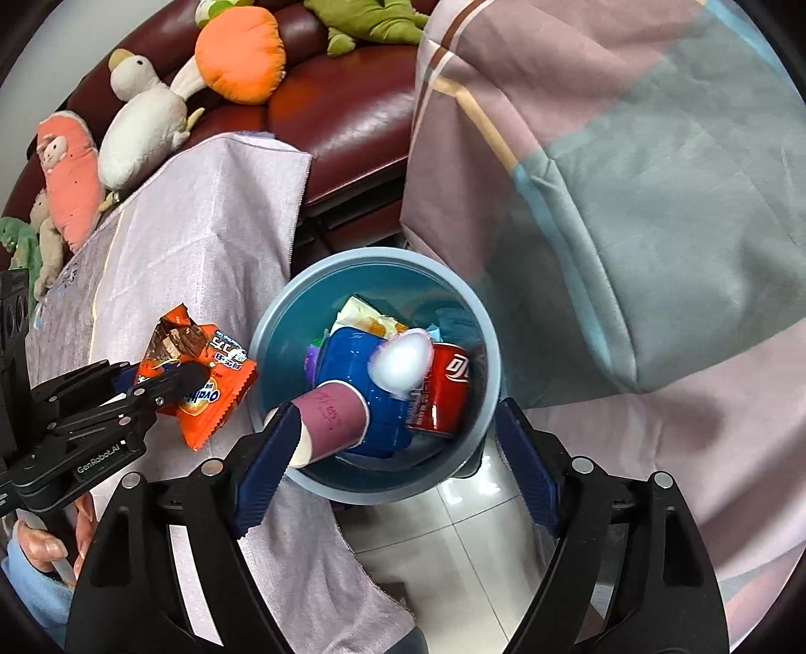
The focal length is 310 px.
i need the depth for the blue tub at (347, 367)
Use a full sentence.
Relative to the camera, the blue tub at (347, 367) sits at a depth of 12.1 in.
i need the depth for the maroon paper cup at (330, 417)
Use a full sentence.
Relative to the camera, the maroon paper cup at (330, 417) sits at a depth of 9.8 in.
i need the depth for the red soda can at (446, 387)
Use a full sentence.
Relative to the camera, the red soda can at (446, 387) sits at a depth of 11.7 in.
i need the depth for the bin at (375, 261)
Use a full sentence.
Relative to the camera, the bin at (375, 261) sits at a depth of 11.8 in.
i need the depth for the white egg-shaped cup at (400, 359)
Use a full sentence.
Relative to the camera, the white egg-shaped cup at (400, 359) sits at a depth of 11.6 in.
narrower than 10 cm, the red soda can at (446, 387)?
yes
